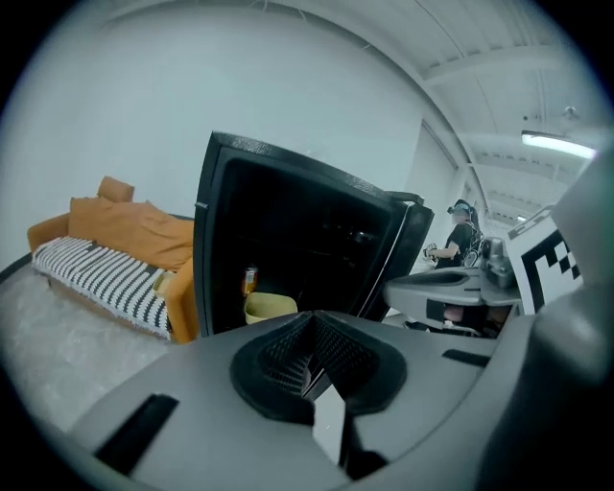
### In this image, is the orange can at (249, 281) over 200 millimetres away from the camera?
yes

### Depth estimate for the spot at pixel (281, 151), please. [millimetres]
181 millimetres

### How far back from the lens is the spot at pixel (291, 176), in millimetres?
209 millimetres

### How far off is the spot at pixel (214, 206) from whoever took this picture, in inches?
7.7 inches

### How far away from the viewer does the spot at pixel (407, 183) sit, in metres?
1.538 metres

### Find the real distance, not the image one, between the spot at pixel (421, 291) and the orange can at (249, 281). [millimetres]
488 millimetres

